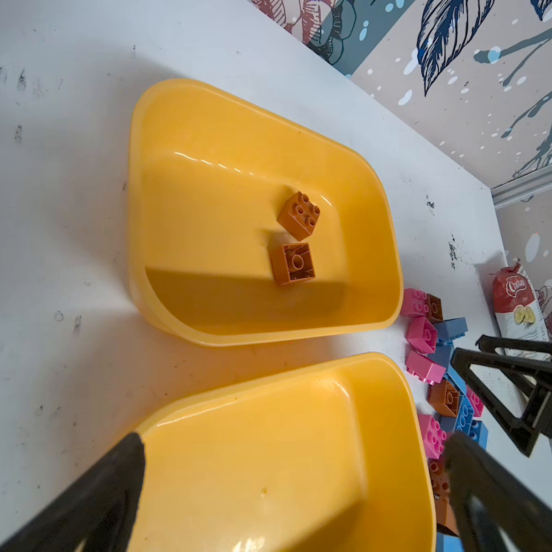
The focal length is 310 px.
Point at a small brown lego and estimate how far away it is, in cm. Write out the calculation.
Pixel: (300, 215)
Endpoints: (285, 202), (314, 229)
Size in pixels = sqrt((314 - 285)^2 + (229 - 202)^2) = 40 px
Actual size: about 3.6 cm
Depth = focal length * actual size / size in pixels = 310 * 3.6 / 40 = 27.9 cm
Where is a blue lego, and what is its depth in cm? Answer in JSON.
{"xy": [453, 328], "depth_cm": 42.4}
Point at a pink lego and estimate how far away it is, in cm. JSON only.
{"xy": [422, 334], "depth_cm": 38.9}
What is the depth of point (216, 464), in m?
0.214
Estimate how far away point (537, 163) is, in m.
0.718
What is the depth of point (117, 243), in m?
0.213
